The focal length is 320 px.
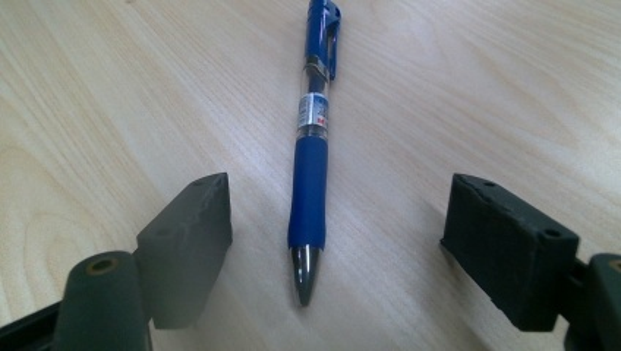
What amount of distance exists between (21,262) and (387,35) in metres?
0.171

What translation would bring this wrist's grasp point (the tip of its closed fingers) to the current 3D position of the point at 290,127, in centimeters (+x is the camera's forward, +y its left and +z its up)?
(1.5, 1.7, 2.5)

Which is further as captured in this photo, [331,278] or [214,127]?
[214,127]

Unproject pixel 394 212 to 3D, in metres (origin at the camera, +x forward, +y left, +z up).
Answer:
(0.110, -0.029, -0.013)

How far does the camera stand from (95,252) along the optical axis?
10.3cm

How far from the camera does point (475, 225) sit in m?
0.078

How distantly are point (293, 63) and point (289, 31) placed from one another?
23 millimetres

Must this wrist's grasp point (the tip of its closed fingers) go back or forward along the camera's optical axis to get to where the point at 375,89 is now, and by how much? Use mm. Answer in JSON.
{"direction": "forward", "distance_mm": 25}

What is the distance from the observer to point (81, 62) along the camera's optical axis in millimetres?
148

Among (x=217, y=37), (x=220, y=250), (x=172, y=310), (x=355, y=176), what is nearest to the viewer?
(x=172, y=310)

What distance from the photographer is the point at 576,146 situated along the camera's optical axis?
0.401ft

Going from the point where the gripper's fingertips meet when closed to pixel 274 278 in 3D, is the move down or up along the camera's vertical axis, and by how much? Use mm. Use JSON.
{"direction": "down", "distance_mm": 26}

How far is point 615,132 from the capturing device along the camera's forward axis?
125 millimetres

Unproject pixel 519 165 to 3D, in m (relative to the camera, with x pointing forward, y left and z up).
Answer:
(0.118, -0.078, 0.003)

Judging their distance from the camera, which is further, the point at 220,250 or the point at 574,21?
the point at 574,21

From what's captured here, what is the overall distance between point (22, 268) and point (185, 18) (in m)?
0.130

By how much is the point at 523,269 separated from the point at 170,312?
0.070m

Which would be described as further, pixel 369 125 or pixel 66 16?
pixel 66 16

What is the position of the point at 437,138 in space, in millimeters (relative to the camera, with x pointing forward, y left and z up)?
(125, -50, 15)

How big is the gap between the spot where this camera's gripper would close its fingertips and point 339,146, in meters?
0.021

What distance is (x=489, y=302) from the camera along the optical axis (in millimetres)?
95

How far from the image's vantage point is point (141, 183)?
0.116 meters

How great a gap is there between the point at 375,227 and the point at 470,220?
0.110 feet

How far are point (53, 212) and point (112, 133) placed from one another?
3.6 centimetres

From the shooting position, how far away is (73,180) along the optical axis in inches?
4.58

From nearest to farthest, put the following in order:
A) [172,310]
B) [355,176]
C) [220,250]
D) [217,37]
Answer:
[172,310]
[220,250]
[355,176]
[217,37]

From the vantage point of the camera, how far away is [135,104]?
0.134 m
